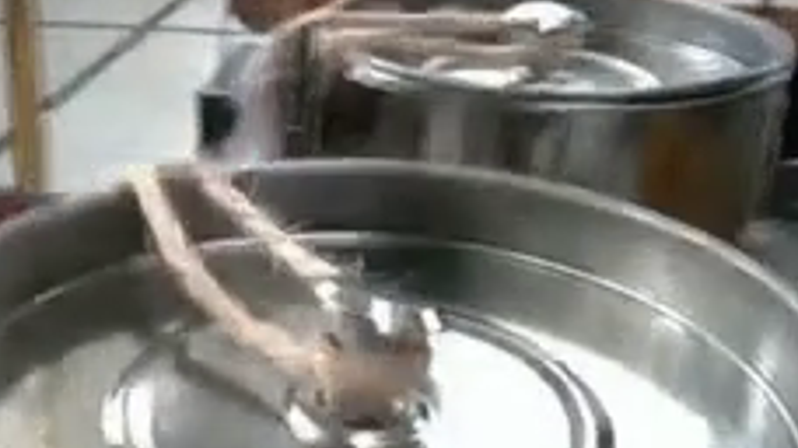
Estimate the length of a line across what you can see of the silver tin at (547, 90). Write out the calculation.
Physical size ~ 7.7 cm
Endpoints: (274, 48), (778, 127)
Size in the image = sqrt((778 - 274)**2 + (127 - 48)**2) = 510 px
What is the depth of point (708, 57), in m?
0.188
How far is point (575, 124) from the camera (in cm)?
15.4
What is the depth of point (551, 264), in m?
0.114
